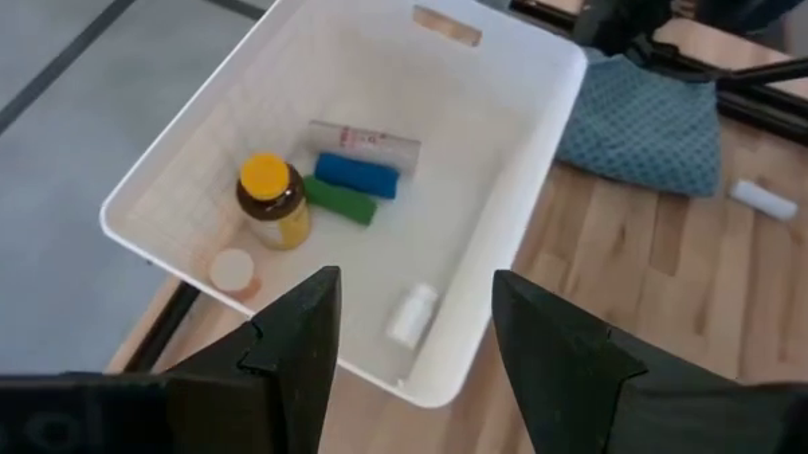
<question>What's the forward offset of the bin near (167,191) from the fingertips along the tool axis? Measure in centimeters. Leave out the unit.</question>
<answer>27.1</answer>
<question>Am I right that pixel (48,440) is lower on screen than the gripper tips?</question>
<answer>yes</answer>
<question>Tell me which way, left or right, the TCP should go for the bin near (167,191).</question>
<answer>left</answer>
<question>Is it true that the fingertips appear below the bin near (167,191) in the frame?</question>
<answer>yes</answer>
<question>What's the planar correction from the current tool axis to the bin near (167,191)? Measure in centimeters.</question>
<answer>left 20.4, then down 5.5</answer>
